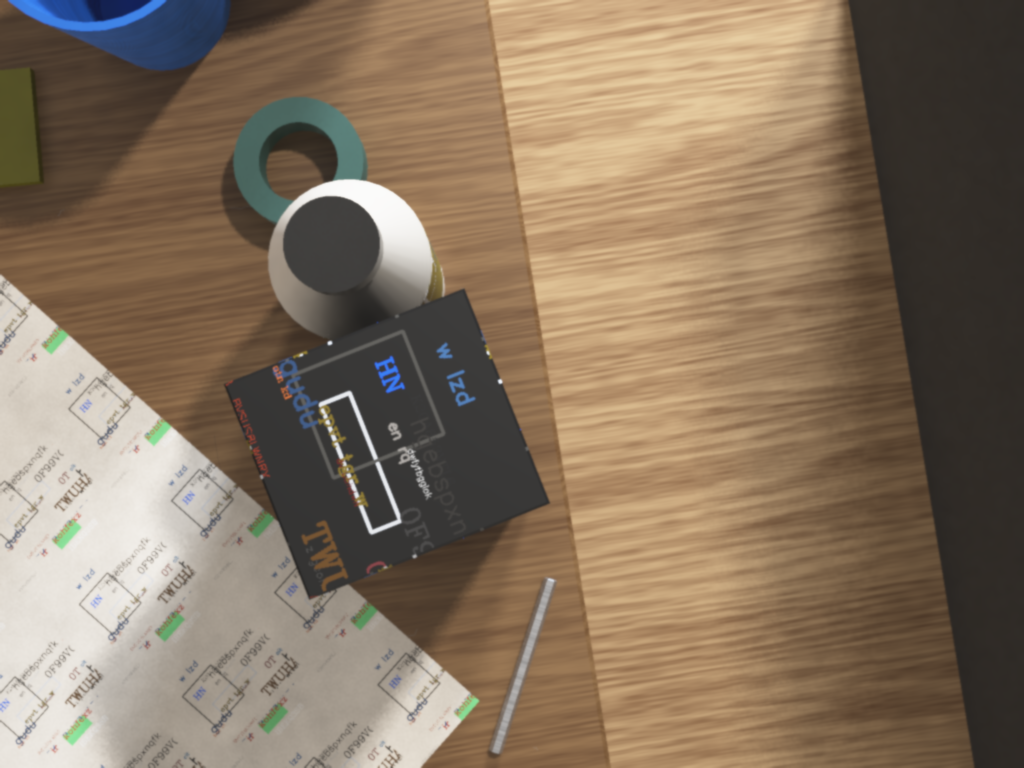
- How far away does the bottle at 351,258 sit from the point where this was shot?
- 47.5 cm
- From where the camera is, is pixel 374,382 the more distant one compared to pixel 39,715? (yes/no)
- no
- Looking at this photo, is the box at 386,443 farther from the camera than pixel 593,409? (yes/no)
- no
- Tell me if pixel 350,171 is nearer to the camera than 110 cm. (yes/no)
- yes
- Depth to pixel 260,469, please.
- 44.4 cm
- how far apart the box at 386,443 and the bottle at 351,258
- 6.5 cm
- Please estimate how far pixel 593,409 lies from pixel 260,469.
- 99.5 cm
